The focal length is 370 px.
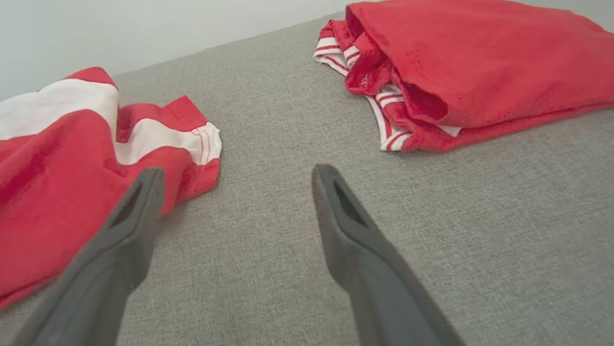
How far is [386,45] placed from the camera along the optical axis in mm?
276

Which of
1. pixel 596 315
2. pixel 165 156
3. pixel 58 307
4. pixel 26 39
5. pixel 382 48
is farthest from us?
pixel 26 39

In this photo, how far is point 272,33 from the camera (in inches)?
17.60

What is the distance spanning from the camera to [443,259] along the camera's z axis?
0.647ft

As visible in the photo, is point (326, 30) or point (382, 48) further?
point (326, 30)

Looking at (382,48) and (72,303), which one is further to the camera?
(382,48)

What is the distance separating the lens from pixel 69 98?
0.716 feet

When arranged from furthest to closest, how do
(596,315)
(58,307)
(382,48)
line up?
(382,48) → (596,315) → (58,307)

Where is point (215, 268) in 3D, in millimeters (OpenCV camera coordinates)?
(-50, 52, 200)

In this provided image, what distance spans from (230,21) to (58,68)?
0.973 ft

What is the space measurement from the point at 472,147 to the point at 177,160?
183 mm

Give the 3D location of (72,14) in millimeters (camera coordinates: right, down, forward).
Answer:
(-361, -246, 513)

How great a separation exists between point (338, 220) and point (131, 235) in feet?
0.16

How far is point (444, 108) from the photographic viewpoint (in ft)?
0.75

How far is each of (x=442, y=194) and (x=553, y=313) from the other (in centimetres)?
7.5

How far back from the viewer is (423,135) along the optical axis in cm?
23.5

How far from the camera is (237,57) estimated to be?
1.287ft

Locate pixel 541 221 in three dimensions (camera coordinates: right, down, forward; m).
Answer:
(0.120, 0.025, 0.208)

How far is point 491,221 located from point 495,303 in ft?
0.15

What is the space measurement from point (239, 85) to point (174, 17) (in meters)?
0.32

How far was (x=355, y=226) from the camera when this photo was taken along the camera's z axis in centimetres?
8.9

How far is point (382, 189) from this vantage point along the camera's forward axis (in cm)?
22.8

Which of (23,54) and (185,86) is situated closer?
(185,86)
